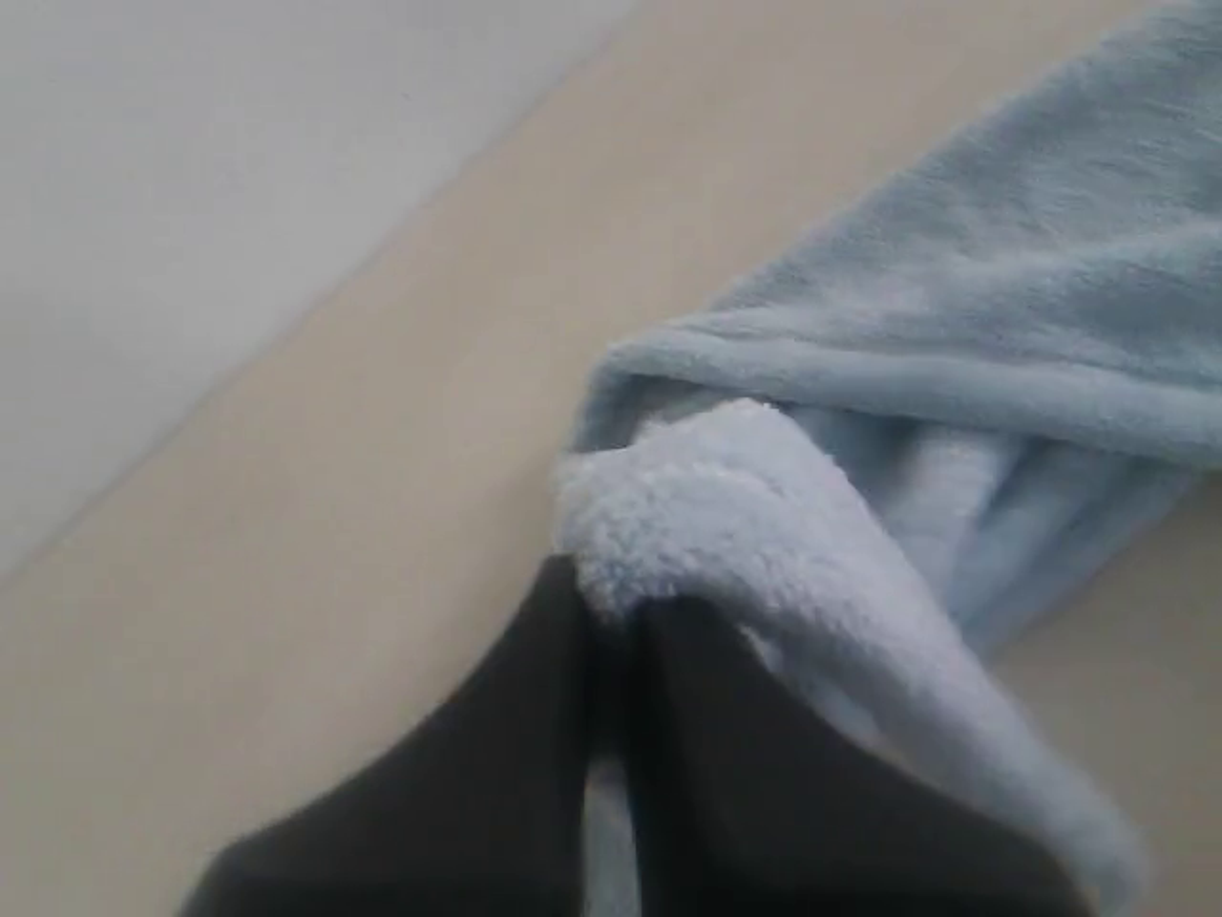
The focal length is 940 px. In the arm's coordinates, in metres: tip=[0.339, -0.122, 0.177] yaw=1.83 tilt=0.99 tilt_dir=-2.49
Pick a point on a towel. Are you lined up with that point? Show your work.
Towel: at (961, 486)
Going straight down, the gripper lands at: (955, 825)
Gap right in the picture ≈ 0.022 m
Gap up in the picture ≈ 0.089 m
Picture right, in the arm's axes = (cos(yaw), sin(yaw)) = (cos(1.83), sin(1.83)) = (-0.256, 0.967)
Picture up, in the arm's axes = (-sin(yaw), cos(yaw)) = (-0.967, -0.256)
Move = gap right × picture right + gap up × picture up = 0.022 × (-0.256, 0.967) + 0.089 × (-0.967, -0.256) = (-0.092, -0.002) m
New position = tip + move = (0.339, -0.122) + (-0.092, -0.002) = (0.247, -0.124) m
Length of the move = √((-0.092)² + (-0.002)²) = 0.092 m
Lined up (within 0.02 m)? 0.092 ≥ 0.02, so no
